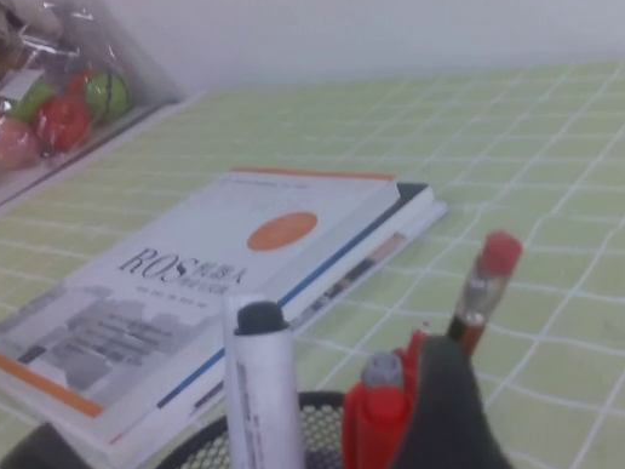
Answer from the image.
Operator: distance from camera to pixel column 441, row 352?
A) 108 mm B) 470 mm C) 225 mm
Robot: A
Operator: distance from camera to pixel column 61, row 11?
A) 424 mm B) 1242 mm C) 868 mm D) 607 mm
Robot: B
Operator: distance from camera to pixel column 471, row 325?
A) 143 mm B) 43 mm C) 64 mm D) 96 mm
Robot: A
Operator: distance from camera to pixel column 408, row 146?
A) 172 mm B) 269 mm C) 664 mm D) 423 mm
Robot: C
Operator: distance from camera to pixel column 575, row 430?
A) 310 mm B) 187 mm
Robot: A
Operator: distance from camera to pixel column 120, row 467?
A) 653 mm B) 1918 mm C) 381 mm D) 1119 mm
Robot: C
